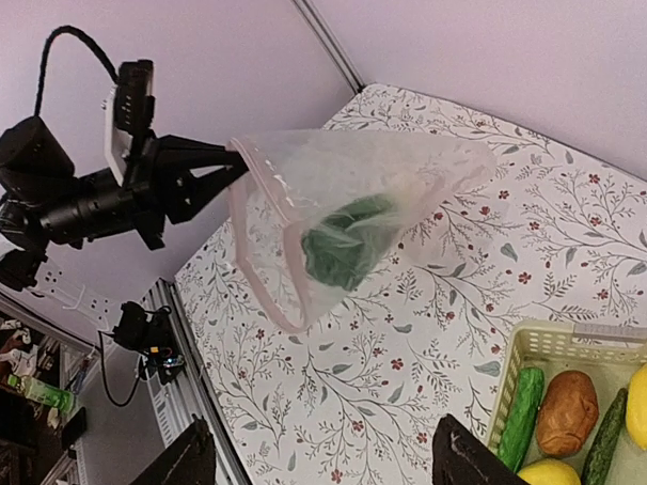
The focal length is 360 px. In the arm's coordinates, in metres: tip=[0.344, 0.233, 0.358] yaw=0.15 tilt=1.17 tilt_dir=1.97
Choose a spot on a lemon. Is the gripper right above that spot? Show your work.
Lemon: at (549, 475)
Spot straight below the gripper: (482, 460)
Offset right in the image ≈ 0.069 m
Offset up in the image ≈ -0.035 m
Image right, in the arm's axes = (cos(yaw), sin(yaw)) = (cos(0.15), sin(0.15)) = (0.989, 0.149)
Image up, in the arm's axes = (-sin(yaw), cos(yaw)) = (-0.149, 0.989)
Move = offset right × image right + offset up × image up = 0.069 × (0.989, 0.149) + (-0.035) × (-0.149, 0.989) = (0.073, -0.024) m
New position = tip + move = (0.344, 0.233) + (0.073, -0.024) = (0.417, 0.209) m
Distance to move = √(0.073² + (-0.024)²) = 0.077 m
Lined up (within 0.02 m)? 0.077 ≥ 0.02, so no
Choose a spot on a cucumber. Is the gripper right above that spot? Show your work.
Cucumber: at (519, 428)
Spot straight below the gripper: (482, 460)
Offset right in the image ≈ 0.048 m
Offset up in the image ≈ 0.022 m
Image right, in the arm's axes = (cos(yaw), sin(yaw)) = (cos(0.15), sin(0.15)) = (0.989, 0.149)
Image up, in the arm's axes = (-sin(yaw), cos(yaw)) = (-0.149, 0.989)
Move = offset right × image right + offset up × image up = 0.048 × (0.989, 0.149) + 0.022 × (-0.149, 0.989) = (0.044, 0.029) m
New position = tip + move = (0.344, 0.233) + (0.044, 0.029) = (0.388, 0.262) m
Distance to move = √(0.044² + 0.029²) = 0.053 m
Lined up (within 0.02 m)? 0.053 ≥ 0.02, so no
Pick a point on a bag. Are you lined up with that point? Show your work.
Bag: at (314, 212)
Spot straight below the gripper: (482, 460)
Offset right in the image ≈ -0.048 m
Offset up in the image ≈ 0.172 m
Image right, in the arm's axes = (cos(yaw), sin(yaw)) = (cos(0.15), sin(0.15)) = (0.989, 0.149)
Image up, in the arm's axes = (-sin(yaw), cos(yaw)) = (-0.149, 0.989)
Move = offset right × image right + offset up × image up = -0.048 × (0.989, 0.149) + 0.172 × (-0.149, 0.989) = (-0.073, 0.163) m
New position = tip + move = (0.344, 0.233) + (-0.073, 0.163) = (0.271, 0.396) m
Distance to move = √((-0.073)² + 0.163²) = 0.179 m
Lined up (within 0.02 m)? 0.179 ≥ 0.02, so no
